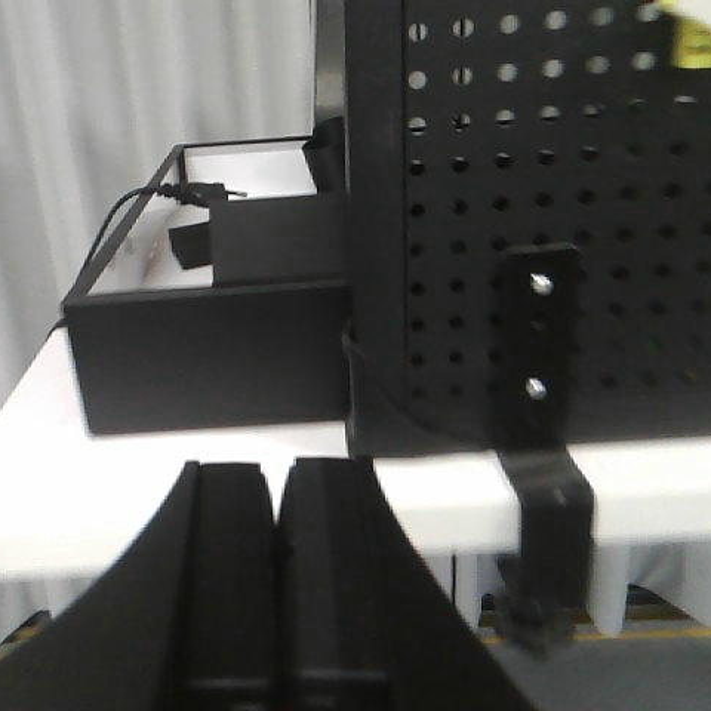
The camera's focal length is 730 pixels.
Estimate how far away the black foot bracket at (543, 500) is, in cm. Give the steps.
Real size: about 17.5 cm
Edges: (538, 248), (547, 652)
Size in the image = sqrt((547 - 538)^2 + (652 - 248)^2) = 404 px
Distance from the camera = focal length * real size / size in the image = 730 * 17.5 / 404 = 31.6 cm
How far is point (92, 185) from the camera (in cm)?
102.0
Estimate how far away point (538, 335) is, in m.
0.298
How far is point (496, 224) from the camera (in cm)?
28.2
